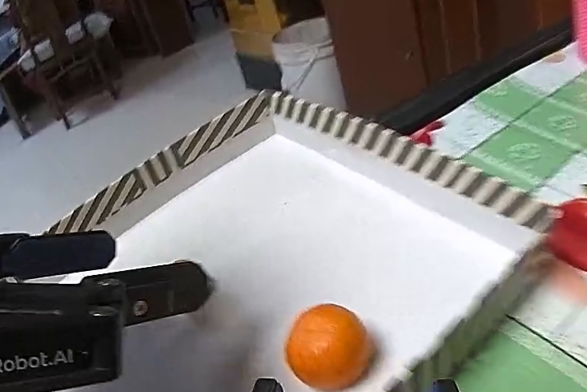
1. Does the orange at pixel column 327, row 345 measure less than 0.08 m from side to side? True or false?
true
2. What's the depth of the orange at pixel column 327, row 345 in this frame? Round it.
0.19 m
